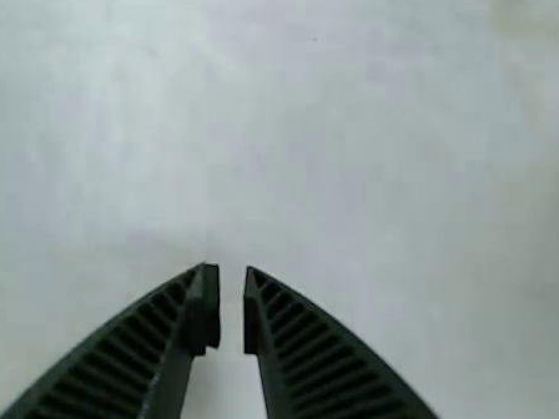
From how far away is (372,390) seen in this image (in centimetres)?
9.1

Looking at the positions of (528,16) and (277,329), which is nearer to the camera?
(277,329)

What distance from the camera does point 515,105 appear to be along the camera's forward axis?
15.2cm

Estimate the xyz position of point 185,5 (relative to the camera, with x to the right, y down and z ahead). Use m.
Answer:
(-0.028, -0.060, 0.165)

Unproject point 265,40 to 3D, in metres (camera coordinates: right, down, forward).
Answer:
(-0.004, -0.049, 0.161)

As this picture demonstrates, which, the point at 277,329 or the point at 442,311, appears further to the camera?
the point at 442,311

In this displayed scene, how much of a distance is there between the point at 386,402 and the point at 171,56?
11.6 centimetres

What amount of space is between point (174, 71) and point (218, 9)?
2.3 centimetres

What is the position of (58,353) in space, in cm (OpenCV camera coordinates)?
(-6.1, 4.0, 15.3)

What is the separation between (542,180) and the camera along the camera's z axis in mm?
148

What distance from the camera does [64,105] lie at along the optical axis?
0.535 feet

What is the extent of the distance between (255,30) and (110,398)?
11.2 cm

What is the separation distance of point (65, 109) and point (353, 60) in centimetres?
8.5

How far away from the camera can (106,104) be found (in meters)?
0.16

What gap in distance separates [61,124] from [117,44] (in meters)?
0.03

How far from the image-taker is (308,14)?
0.16 m

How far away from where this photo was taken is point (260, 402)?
146 mm

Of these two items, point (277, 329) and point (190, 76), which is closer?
point (277, 329)

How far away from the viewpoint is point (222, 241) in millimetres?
153

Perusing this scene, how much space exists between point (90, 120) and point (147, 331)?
0.262 feet

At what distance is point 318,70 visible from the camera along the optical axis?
0.16 metres
